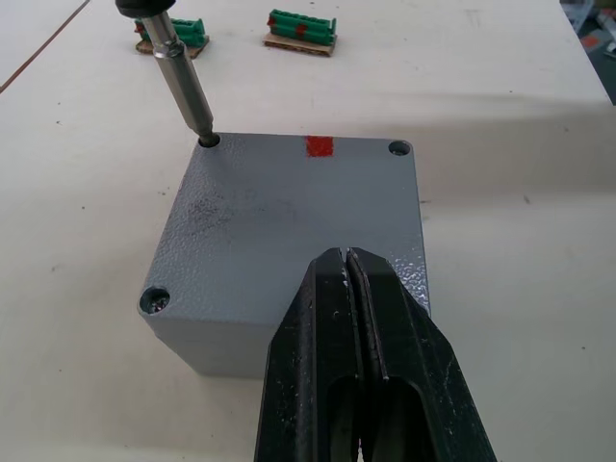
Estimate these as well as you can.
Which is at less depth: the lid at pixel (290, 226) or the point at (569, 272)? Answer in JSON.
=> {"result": "lid at pixel (290, 226)"}
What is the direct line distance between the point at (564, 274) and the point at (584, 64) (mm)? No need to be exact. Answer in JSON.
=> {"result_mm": 185}
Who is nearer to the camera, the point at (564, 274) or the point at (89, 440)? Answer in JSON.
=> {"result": "point at (89, 440)"}
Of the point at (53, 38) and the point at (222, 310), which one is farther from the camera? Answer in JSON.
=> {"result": "point at (53, 38)"}
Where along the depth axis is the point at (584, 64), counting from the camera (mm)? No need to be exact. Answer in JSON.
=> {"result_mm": 261}
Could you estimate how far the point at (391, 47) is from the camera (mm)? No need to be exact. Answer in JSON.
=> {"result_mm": 268}
